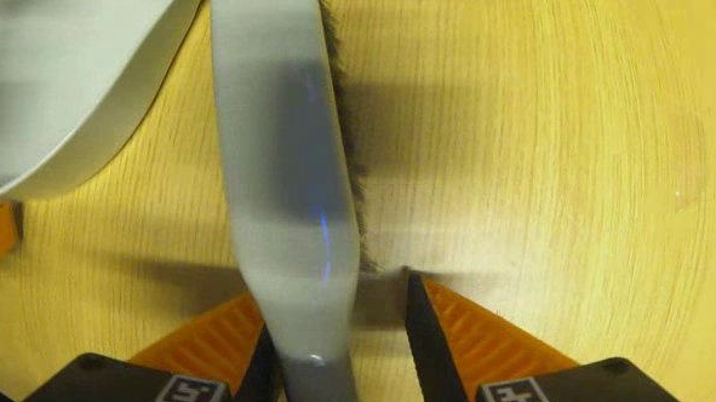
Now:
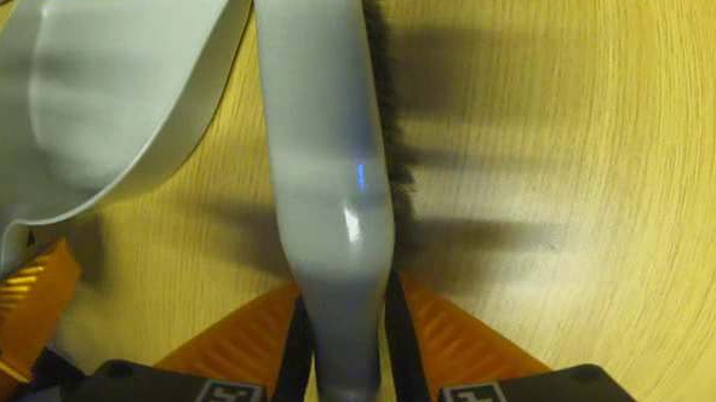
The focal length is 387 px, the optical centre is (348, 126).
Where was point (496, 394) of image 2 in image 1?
on the gripper
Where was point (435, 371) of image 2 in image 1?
on the gripper
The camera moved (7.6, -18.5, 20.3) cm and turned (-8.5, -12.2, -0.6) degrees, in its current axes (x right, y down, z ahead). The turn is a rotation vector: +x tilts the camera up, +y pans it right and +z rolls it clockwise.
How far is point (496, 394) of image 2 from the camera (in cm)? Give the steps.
In image 1: it moves with the camera, so can't triangulate
Depth ≈ 6.2 cm
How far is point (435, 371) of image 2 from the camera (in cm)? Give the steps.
In image 1: it moves with the camera, so can't triangulate
Depth ≈ 7.9 cm
